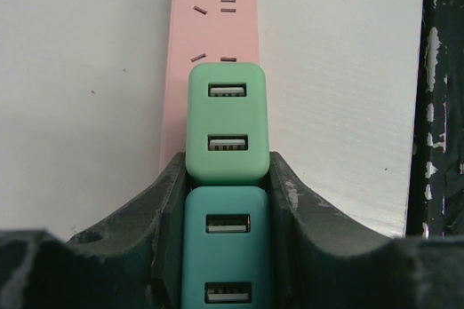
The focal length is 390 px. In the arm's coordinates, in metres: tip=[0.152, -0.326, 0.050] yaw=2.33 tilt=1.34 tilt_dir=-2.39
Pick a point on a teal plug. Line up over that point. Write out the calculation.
Teal plug: at (228, 295)
Where the gripper would land: (230, 160)
Offset right in the picture: about -0.002 m
Offset up in the picture: about -0.048 m
Picture right, in the arm's axes = (cos(yaw), sin(yaw)) = (cos(2.33), sin(2.33)) = (-0.688, 0.725)
Picture up, in the arm's axes = (-sin(yaw), cos(yaw)) = (-0.725, -0.688)
Move = offset right * picture right + offset up * picture up = -0.002 * (-0.688, 0.725) + (-0.048) * (-0.725, -0.688) = (0.036, 0.032) m
Target = tip + move = (0.152, -0.326) + (0.036, 0.032) = (0.188, -0.294) m
Length of the move = sqrt(0.036^2 + 0.032^2) = 0.048 m
Lined up to begin with (within 0.02 m)? 0.048 >= 0.02, so no
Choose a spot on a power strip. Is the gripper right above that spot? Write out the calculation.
Power strip: at (214, 0)
Where the gripper would land: (230, 160)
Offset right in the picture: about -0.009 m
Offset up in the picture: about 0.090 m
Picture right, in the arm's axes = (cos(yaw), sin(yaw)) = (cos(2.33), sin(2.33)) = (-0.688, 0.725)
Picture up, in the arm's axes = (-sin(yaw), cos(yaw)) = (-0.725, -0.688)
Move = offset right * picture right + offset up * picture up = -0.009 * (-0.688, 0.725) + 0.090 * (-0.725, -0.688) = (-0.059, -0.068) m
Target = tip + move = (0.152, -0.326) + (-0.059, -0.068) = (0.093, -0.394) m
Length of the move = sqrt((-0.059)^2 + (-0.068)^2) = 0.090 m
Lined up (within 0.02 m)? 0.090 >= 0.02, so no
